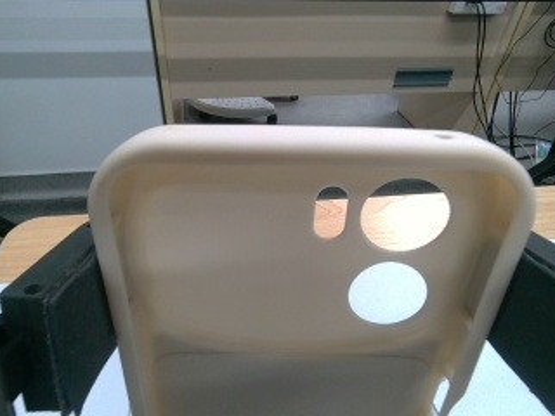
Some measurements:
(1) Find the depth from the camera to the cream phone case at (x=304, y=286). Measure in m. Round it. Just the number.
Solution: 0.09
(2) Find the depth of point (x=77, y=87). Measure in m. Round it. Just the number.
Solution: 1.15
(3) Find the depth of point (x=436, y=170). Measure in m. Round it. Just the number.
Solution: 0.07
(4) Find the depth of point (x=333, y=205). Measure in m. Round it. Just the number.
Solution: 0.37
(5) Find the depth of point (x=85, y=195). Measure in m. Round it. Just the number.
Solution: 1.34
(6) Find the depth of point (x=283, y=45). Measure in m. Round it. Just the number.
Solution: 1.23
